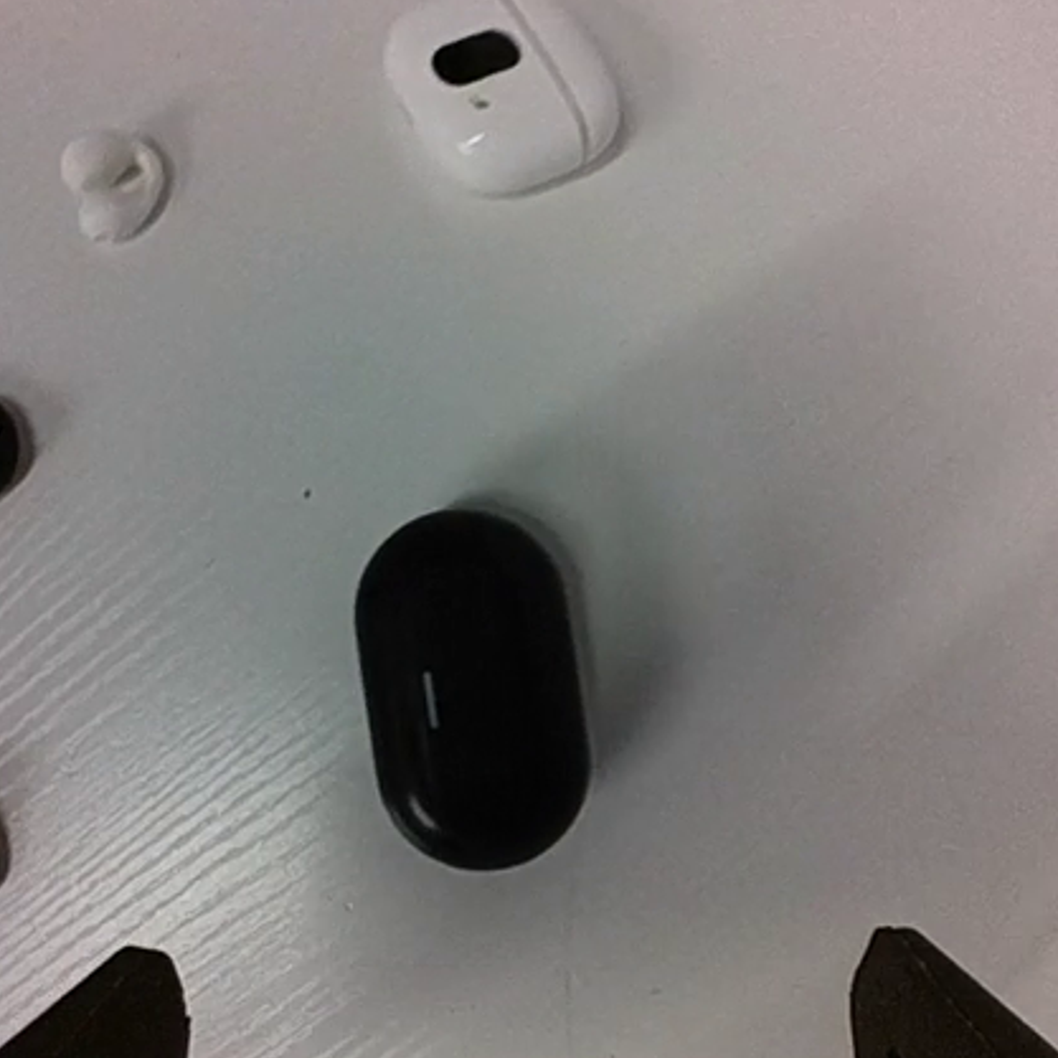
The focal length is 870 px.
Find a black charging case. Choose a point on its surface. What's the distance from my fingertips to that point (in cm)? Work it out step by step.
Where the fingertips would meet: at (512, 1004), depth ≈ 9.3 cm
Black charging case: at (473, 686), depth ≈ 15.0 cm
Forward = object depth - fingertip depth = 15.0 - 9.3 = 5.7 cm
Right of the fingertips ≈ -0.7 cm
Down from the fingertips ≈ -3.0 cm
Straight-line distance = √(forward² + right² + down²) = √(5.7² + (-0.7)² + (-3.0)²) = 6.5 cm
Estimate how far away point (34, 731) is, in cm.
16.4
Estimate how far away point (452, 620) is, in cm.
15.1
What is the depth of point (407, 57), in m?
0.168
